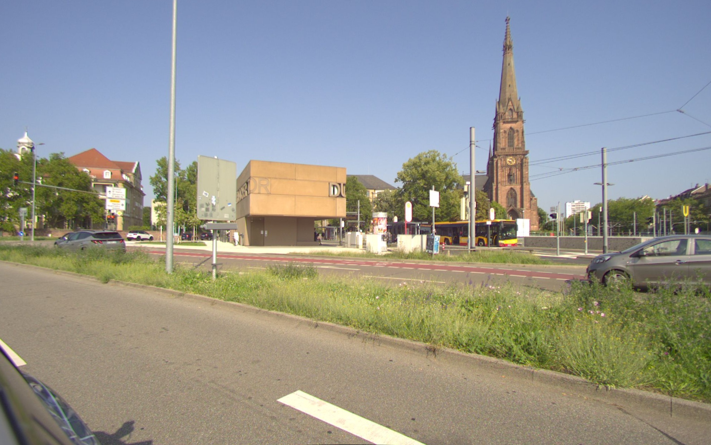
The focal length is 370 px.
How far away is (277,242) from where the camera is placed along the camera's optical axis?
120 feet

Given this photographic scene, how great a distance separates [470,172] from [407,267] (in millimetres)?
7898

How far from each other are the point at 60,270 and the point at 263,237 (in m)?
23.5

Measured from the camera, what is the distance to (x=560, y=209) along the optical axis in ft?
86.7

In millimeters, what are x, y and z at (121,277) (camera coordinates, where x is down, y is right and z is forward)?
(1480, -6149, 9924)

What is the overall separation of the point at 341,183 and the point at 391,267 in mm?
21052

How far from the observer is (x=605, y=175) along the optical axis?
24.9 meters

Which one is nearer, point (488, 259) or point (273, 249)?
point (488, 259)

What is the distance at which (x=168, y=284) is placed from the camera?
860 centimetres

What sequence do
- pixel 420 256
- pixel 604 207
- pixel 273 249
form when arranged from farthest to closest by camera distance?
pixel 273 249 → pixel 604 207 → pixel 420 256

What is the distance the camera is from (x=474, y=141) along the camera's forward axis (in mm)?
20410

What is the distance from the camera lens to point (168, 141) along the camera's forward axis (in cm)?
1117

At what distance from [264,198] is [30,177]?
249 ft

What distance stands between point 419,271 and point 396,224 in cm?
3338

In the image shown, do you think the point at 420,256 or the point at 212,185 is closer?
the point at 212,185

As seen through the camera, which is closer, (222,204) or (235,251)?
(222,204)

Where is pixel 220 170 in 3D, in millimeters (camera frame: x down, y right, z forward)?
(-1320, -3491, 9929)

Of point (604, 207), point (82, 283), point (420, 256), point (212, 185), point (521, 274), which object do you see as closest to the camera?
point (212, 185)

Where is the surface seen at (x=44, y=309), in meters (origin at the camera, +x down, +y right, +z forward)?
(1.62, -5.80, 7.02)

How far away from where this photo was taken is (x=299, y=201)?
34.0 metres

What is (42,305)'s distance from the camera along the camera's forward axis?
24.4ft

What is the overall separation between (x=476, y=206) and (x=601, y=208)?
11.0 meters

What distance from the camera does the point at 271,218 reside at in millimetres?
34878
